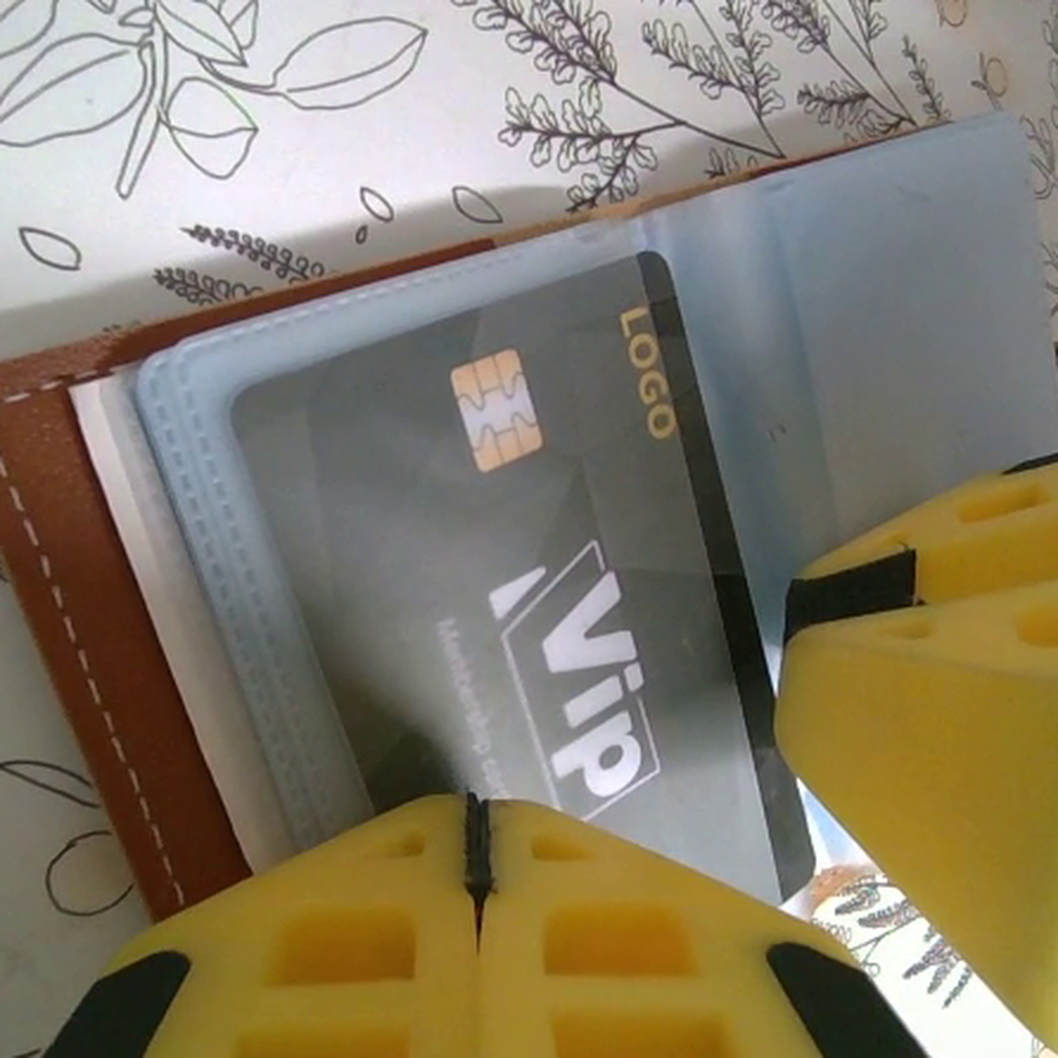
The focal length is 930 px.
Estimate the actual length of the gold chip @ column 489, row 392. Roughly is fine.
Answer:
I'd guess 1 centimeter.
